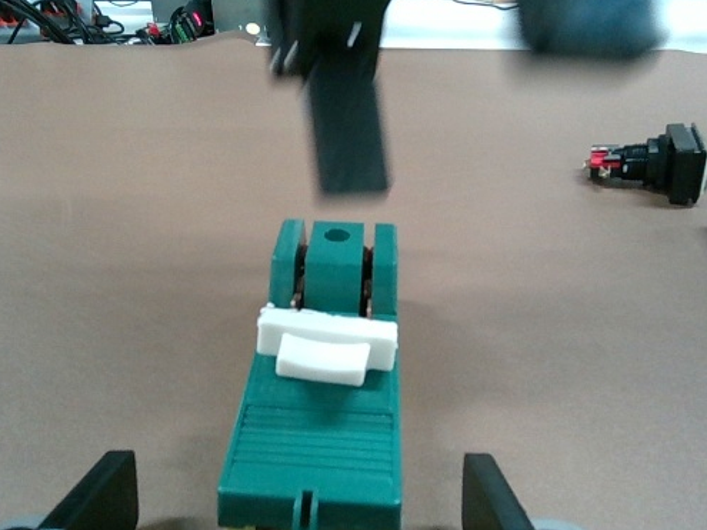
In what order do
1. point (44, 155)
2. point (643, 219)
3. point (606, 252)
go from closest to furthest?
1. point (606, 252)
2. point (643, 219)
3. point (44, 155)

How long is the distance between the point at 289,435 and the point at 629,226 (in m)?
0.24

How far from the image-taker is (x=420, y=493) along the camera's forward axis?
15.9 centimetres

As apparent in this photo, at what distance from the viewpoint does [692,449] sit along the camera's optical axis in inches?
6.93

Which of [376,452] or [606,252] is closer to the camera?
[376,452]

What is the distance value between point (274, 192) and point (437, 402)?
7.08 inches

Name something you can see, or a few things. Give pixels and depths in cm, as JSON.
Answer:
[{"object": "small white lever", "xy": [326, 343], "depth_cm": 15.5}, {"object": "load switch", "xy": [317, 417], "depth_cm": 14.3}]

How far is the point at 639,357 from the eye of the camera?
0.697 ft

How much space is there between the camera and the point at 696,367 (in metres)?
0.21

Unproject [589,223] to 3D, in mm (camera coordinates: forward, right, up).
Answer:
(303, 127, 22)

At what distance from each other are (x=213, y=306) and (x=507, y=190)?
0.20 metres

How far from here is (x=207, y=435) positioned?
174mm

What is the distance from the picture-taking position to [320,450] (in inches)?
5.29

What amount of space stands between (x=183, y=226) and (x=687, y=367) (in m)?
0.24

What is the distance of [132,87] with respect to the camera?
1.669ft

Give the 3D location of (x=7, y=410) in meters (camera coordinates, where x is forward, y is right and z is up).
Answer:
(0.179, -0.116, -0.049)

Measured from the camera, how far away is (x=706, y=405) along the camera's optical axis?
0.19 metres

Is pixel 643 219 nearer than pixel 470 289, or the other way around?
pixel 470 289
